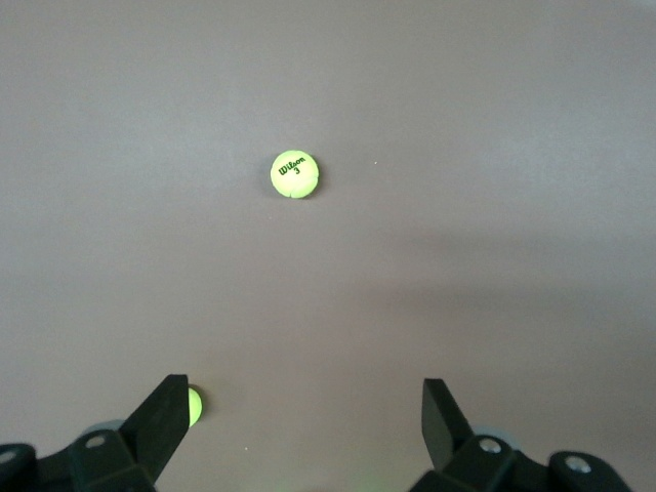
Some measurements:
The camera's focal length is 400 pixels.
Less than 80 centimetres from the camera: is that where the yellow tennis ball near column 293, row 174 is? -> Yes
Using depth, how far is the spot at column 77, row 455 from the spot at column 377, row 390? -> 60.3 centimetres
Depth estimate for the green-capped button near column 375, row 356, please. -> I can't find the green-capped button in this picture.
